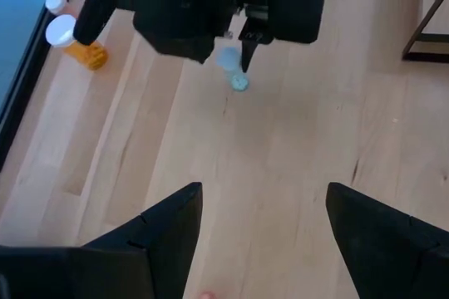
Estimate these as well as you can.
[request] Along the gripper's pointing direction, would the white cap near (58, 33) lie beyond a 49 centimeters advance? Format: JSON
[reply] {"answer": false}
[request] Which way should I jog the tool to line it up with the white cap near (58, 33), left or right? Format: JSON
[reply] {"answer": "left"}
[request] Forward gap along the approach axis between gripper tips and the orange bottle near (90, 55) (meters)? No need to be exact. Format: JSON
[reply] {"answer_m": 0.31}
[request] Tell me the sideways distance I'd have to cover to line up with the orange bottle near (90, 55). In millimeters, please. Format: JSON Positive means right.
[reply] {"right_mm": -226}
